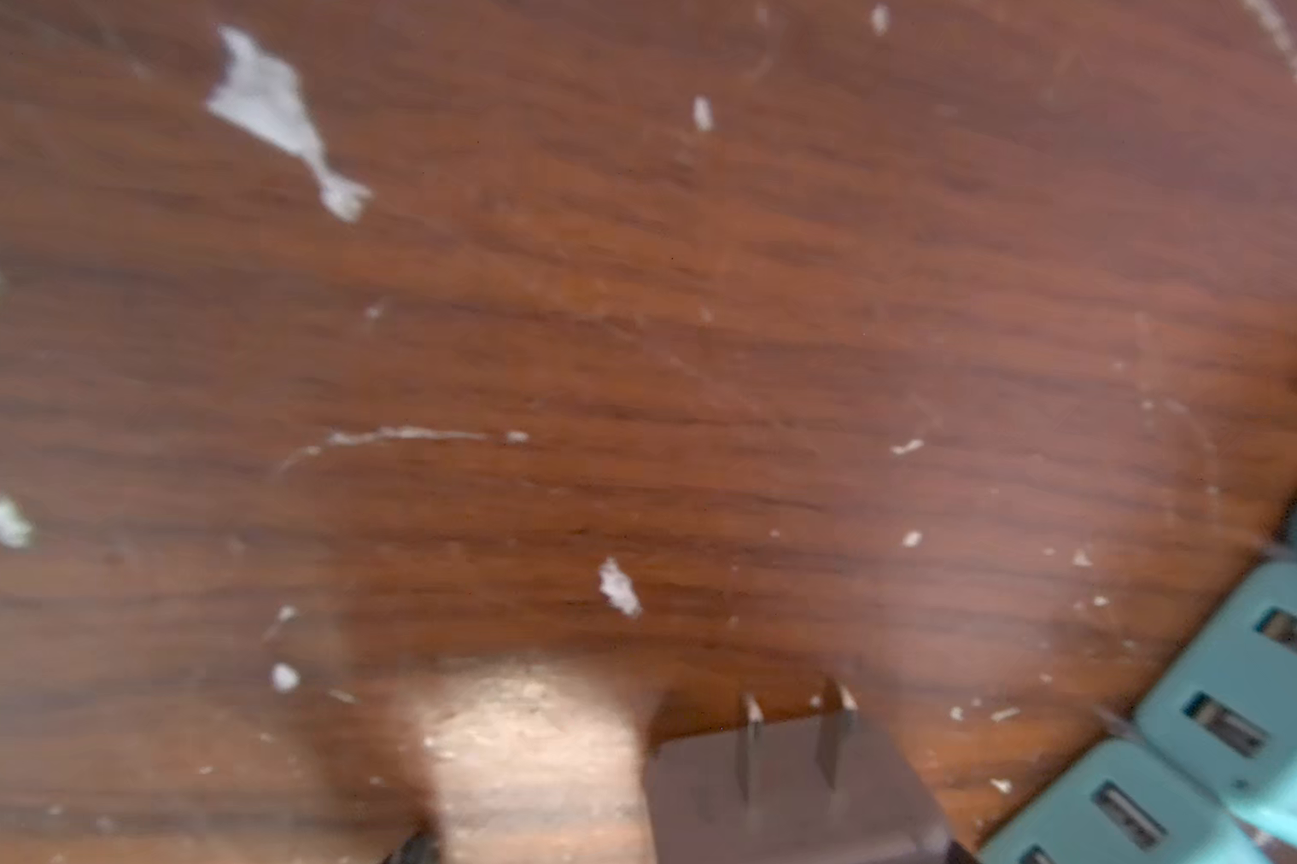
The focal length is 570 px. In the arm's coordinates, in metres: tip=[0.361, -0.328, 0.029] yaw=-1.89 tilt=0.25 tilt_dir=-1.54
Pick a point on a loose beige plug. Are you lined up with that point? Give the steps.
Loose beige plug: at (791, 820)
Going straight down, the gripper lands at: (670, 826)
Error right in the picture ≈ 0.014 m
Error up in the picture ≈ 0.013 m
Picture right, in the arm's axes = (cos(yaw), sin(yaw)) = (cos(-1.89), sin(-1.89)) = (-0.314, -0.949)
Picture up, in the arm's axes = (-sin(yaw), cos(yaw)) = (0.949, -0.314)
Move = error right × picture right + error up × picture up = 0.014 × (-0.314, -0.949) + 0.013 × (0.949, -0.314) = (0.008, -0.017) m
Target = tip + move = (0.361, -0.328) + (0.008, -0.017) = (0.369, -0.345) m
Length of the move = √(0.008² + (-0.017)²) = 0.019 m
Lined up (within 0.02 m)? 0.019 < 0.02, so yes
